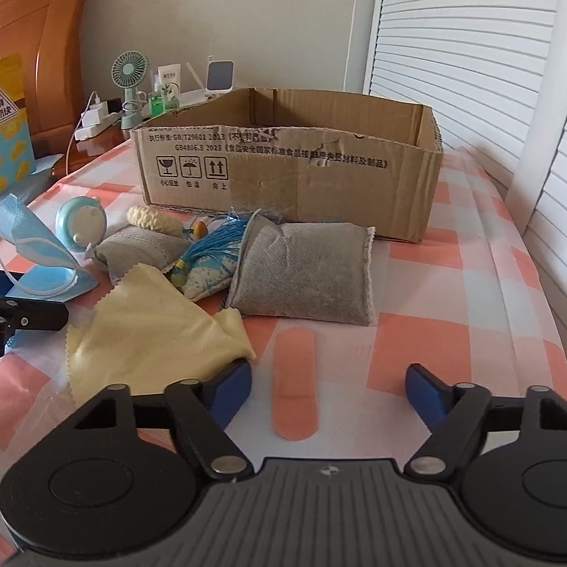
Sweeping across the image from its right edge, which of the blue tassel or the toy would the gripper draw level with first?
the blue tassel
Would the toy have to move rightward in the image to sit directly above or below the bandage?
yes
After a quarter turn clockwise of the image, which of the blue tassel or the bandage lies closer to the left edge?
the bandage
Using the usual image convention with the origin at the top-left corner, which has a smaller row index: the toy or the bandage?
the toy
